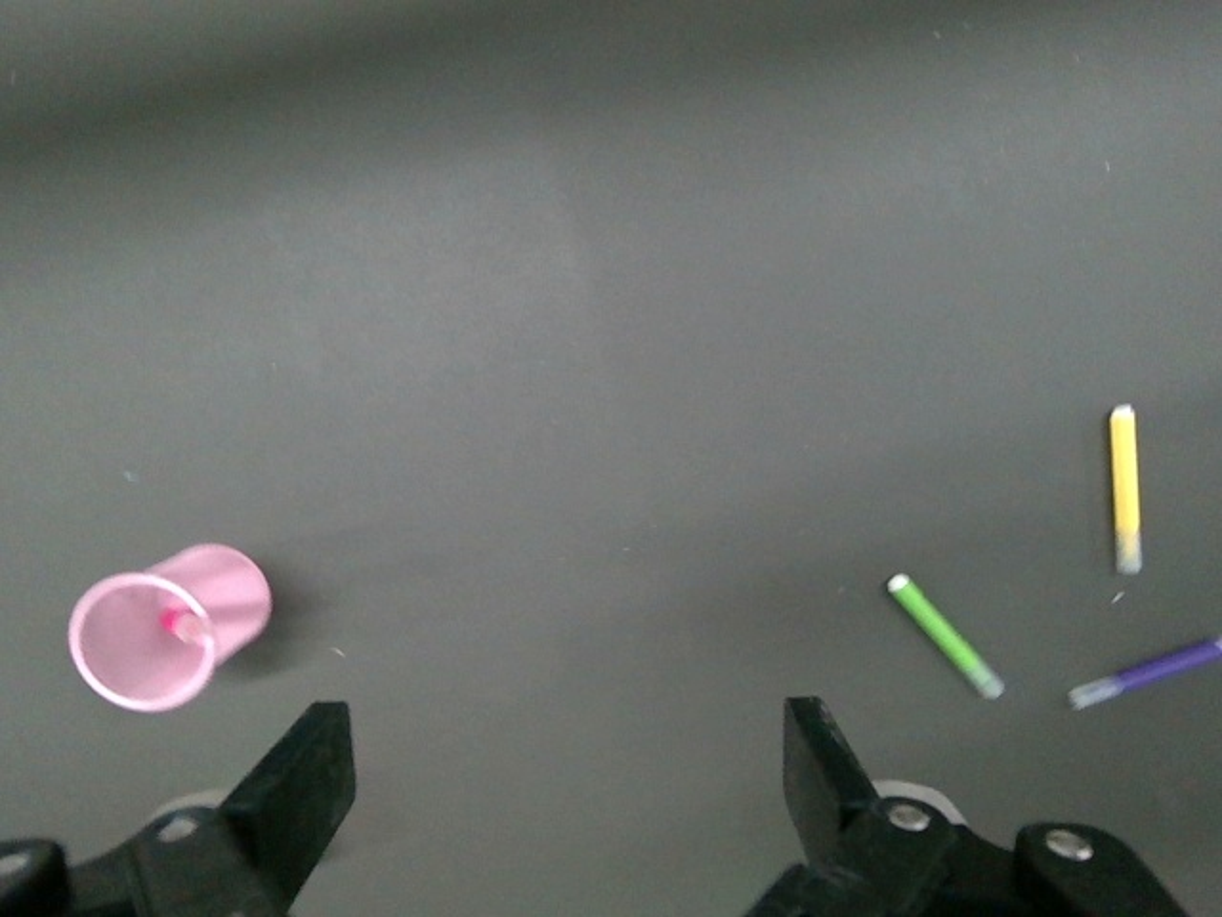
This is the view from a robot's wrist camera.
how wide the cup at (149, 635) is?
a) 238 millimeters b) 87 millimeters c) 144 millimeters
b)
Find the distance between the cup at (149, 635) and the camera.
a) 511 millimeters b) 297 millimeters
a)
